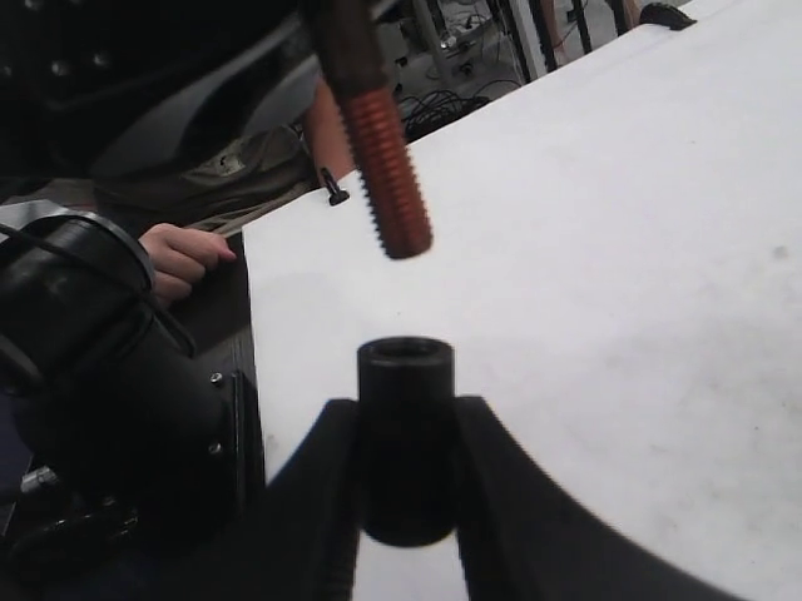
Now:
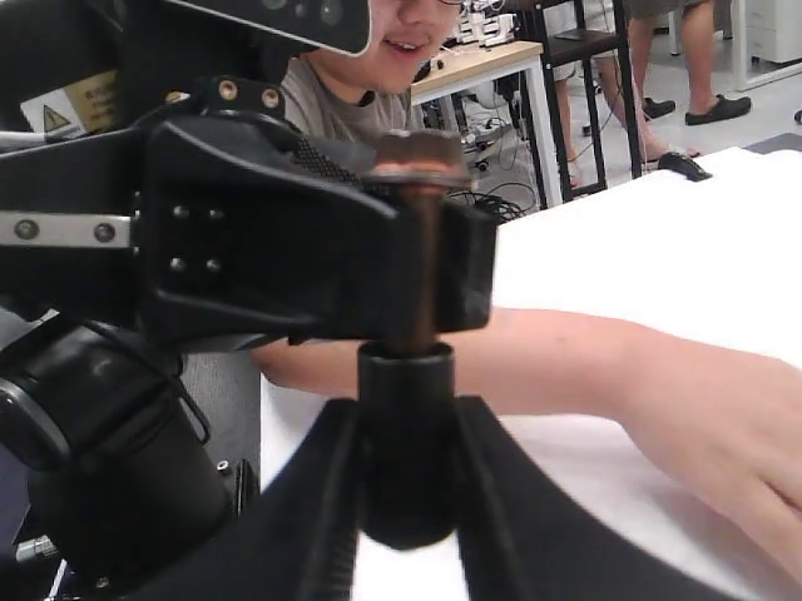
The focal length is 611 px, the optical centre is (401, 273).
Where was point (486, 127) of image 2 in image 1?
[467, 26]
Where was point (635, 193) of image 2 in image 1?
[615, 53]
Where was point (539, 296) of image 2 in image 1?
[521, 172]
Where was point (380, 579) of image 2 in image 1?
hidden
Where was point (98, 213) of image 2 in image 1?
out of view
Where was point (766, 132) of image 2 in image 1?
out of view
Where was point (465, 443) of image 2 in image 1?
on the gripper
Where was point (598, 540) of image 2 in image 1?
on the gripper
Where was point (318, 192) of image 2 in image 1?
moved
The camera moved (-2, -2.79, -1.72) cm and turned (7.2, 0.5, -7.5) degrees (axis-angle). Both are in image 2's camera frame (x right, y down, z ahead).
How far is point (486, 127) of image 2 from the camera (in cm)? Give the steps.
Same point in image 1: (467, 26)
Lens distortion: small
Corrected for the turn = (467, 26) rotated by (-7.2, -0.5, 7.5) degrees = (485, 121)
Disparity in y = 121 − 127 = -6 px, too small to triangulate
Depth ≈ 341.0 cm
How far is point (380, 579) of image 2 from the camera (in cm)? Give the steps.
Same point in image 1: hidden, so can't triangulate
Depth ≈ 35.0 cm
